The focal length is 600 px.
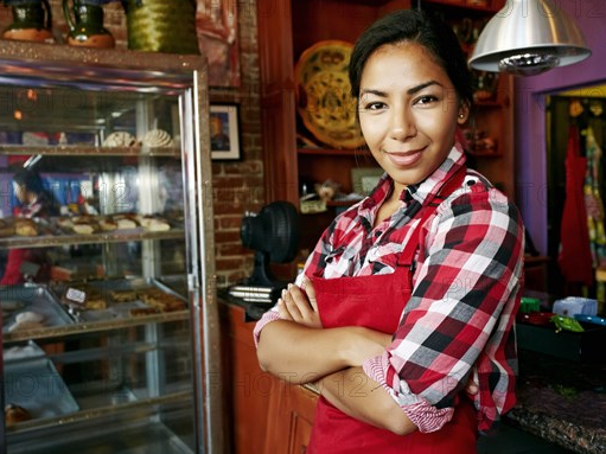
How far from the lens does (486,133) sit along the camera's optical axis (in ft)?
15.0

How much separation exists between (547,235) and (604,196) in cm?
88

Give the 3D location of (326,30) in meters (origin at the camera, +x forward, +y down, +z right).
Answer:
(3.88, -1.28, 0.15)

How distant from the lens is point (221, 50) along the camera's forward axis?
3422 millimetres

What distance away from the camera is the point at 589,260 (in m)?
5.34

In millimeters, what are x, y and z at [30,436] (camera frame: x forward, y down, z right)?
(2971, 1029, -1336)

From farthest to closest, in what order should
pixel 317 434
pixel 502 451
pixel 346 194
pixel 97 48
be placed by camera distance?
1. pixel 346 194
2. pixel 97 48
3. pixel 502 451
4. pixel 317 434

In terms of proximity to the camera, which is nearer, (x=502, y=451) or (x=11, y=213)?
(x=502, y=451)

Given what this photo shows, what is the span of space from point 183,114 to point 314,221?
130cm

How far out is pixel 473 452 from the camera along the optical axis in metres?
1.08

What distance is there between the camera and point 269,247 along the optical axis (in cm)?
260

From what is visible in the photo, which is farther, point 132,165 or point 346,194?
point 346,194

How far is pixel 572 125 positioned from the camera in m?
5.74

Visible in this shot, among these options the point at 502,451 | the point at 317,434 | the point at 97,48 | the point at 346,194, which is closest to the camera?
the point at 317,434

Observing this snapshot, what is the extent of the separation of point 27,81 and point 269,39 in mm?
1497

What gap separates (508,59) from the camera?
2.12 metres

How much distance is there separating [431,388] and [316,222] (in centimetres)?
291

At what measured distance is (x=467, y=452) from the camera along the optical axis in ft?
3.47

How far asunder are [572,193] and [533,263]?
120cm

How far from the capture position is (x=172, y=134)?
9.40 feet

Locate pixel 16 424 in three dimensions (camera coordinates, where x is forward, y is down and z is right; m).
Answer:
(2.47, 0.81, -1.17)

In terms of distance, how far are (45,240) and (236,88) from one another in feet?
4.90

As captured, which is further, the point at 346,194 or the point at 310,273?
the point at 346,194
